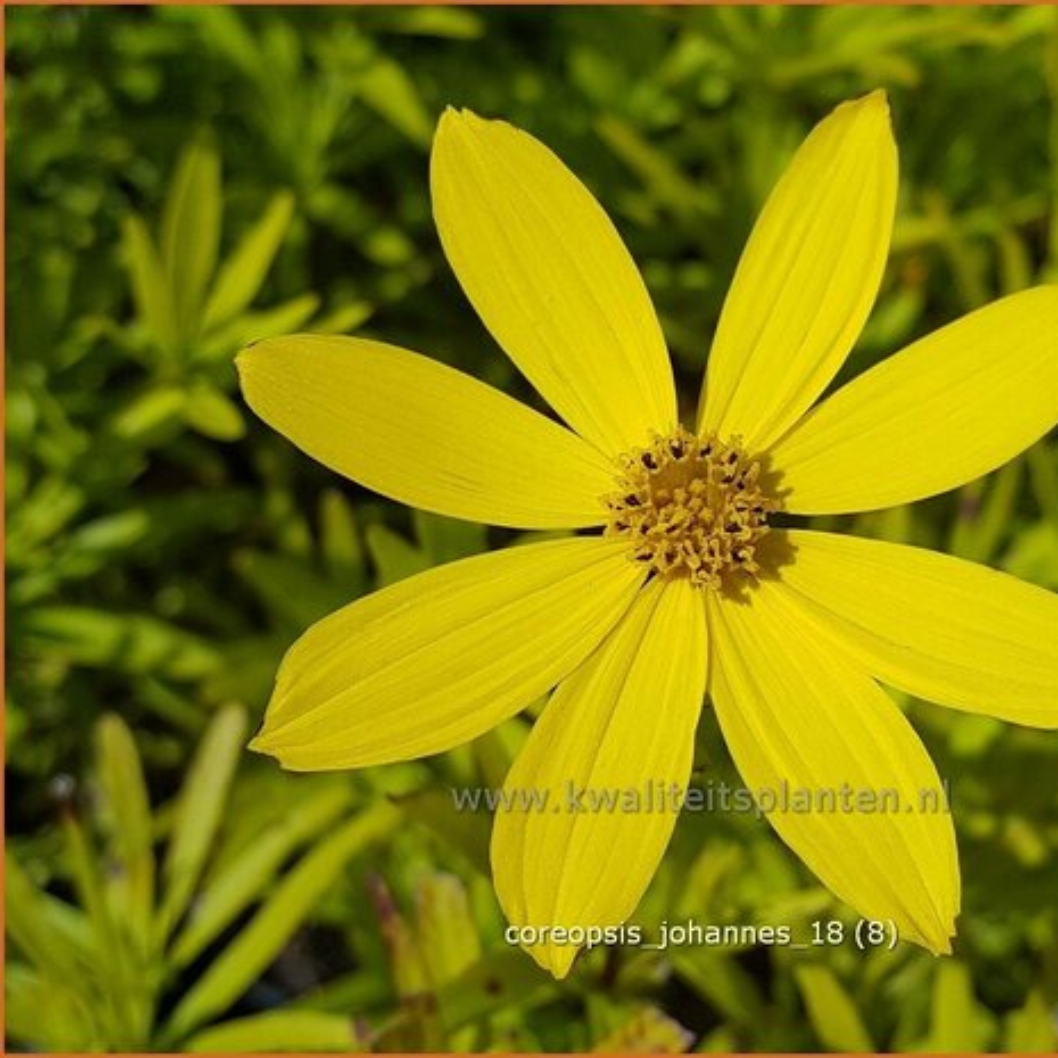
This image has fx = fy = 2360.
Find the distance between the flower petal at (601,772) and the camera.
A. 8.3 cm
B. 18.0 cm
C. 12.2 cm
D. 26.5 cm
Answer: C
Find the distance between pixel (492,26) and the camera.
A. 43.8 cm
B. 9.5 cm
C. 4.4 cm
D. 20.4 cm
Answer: D
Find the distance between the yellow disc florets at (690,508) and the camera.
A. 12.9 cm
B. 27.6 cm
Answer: A
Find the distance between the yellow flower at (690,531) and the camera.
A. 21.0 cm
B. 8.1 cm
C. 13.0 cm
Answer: C
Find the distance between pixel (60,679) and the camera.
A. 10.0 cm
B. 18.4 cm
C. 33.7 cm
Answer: B
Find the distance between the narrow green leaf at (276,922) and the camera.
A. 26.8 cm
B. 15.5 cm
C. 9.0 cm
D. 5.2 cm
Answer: B
